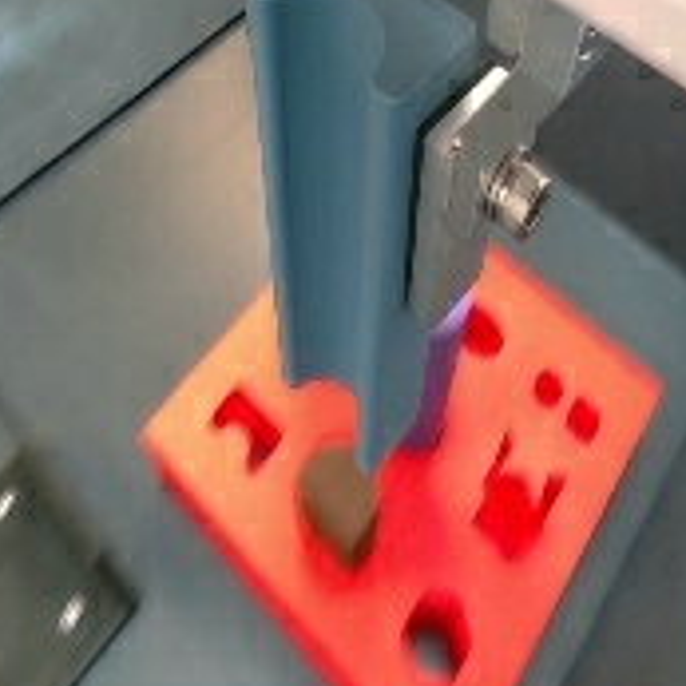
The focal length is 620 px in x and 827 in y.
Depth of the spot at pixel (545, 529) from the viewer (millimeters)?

349

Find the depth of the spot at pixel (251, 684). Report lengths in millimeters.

362

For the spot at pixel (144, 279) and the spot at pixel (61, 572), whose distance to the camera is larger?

spot at pixel (144, 279)

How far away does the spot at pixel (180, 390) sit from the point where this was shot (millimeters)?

385

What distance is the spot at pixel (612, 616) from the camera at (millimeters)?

368

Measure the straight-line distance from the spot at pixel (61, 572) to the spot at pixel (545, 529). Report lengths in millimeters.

290

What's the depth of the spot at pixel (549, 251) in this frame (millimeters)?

497

